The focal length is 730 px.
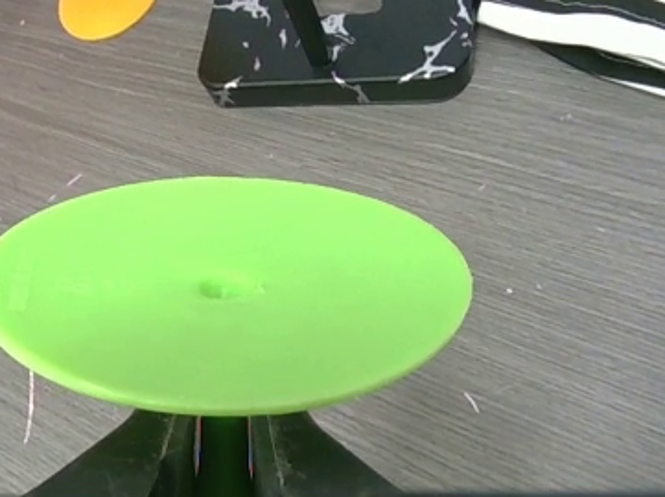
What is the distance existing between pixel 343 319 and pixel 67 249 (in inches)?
1.91

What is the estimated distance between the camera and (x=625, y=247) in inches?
12.50

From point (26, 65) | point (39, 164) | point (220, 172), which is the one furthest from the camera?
point (26, 65)

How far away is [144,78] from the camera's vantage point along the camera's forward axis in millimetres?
418

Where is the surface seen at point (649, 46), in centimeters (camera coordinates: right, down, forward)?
(13.3, -8.5, 33.4)

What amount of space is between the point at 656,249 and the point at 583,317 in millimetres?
41

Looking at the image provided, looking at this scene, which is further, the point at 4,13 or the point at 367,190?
the point at 4,13

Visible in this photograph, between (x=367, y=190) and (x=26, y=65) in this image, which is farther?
(x=26, y=65)

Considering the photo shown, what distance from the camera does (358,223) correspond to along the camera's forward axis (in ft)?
0.431

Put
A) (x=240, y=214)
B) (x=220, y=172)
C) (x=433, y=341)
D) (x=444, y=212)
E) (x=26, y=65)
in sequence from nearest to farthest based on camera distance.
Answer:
1. (x=433, y=341)
2. (x=240, y=214)
3. (x=444, y=212)
4. (x=220, y=172)
5. (x=26, y=65)

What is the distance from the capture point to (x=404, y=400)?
1.027 feet

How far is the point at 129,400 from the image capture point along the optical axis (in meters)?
0.081

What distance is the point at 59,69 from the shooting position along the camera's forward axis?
1.443 ft

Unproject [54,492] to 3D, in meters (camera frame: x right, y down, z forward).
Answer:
(-0.032, 0.028, 0.077)

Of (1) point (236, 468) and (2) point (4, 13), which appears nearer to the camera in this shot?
(1) point (236, 468)

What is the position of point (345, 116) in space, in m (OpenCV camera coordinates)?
(0.005, -0.066, 0.375)

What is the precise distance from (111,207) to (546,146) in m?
0.254

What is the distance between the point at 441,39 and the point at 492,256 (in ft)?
0.350

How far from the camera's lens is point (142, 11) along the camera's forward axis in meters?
0.437

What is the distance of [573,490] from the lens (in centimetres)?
29.7

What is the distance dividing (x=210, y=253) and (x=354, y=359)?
0.040 metres

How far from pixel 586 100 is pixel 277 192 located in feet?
0.804

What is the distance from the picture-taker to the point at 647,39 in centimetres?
33.5
